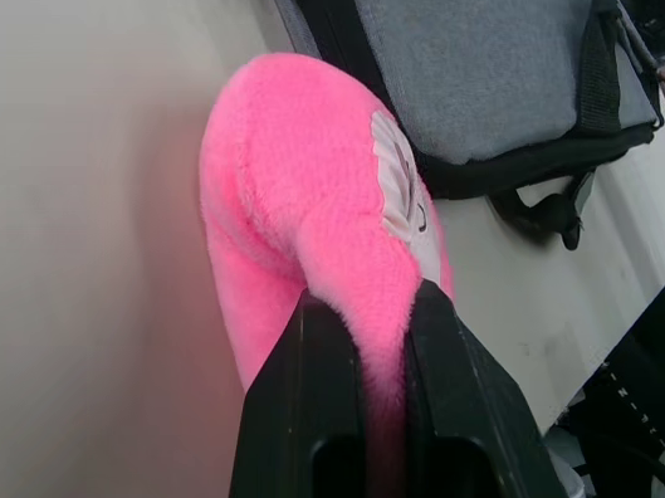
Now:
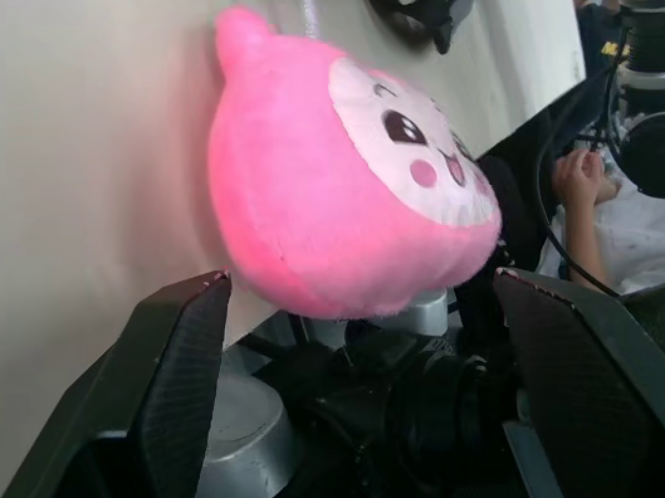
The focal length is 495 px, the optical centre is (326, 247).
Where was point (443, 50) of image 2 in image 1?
[572, 247]
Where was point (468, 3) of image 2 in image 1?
[587, 190]
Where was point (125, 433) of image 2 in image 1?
on the gripper
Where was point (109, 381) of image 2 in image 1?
on the gripper
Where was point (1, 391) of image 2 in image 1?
out of view
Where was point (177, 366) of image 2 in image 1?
on the gripper
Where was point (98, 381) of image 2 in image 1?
on the gripper
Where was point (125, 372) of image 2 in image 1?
on the gripper
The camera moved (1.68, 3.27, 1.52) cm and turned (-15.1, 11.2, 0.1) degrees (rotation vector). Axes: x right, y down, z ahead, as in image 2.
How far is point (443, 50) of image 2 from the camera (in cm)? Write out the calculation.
In image 1: (572, 247)
Lens distortion: small
With the camera's turn undone = (572, 247) rotated by (15.1, -11.2, -0.1) degrees = (466, 118)
Parallax in y = 118 - 50 = 68 px
Pixels from centre = 118 - 247 = -129 px
Depth = (focal length * move down - pixels from centre * move ahead) / parallax = (495 * 3.27 - (-129) * 1.52) / 68 = (1618.65 - (-196.08)) / 68 = 1814.73 / 68 = 26.7 cm
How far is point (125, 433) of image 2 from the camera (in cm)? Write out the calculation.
In image 1: it moves with the camera, so can't triangulate
Depth by eye: about 5.5 cm
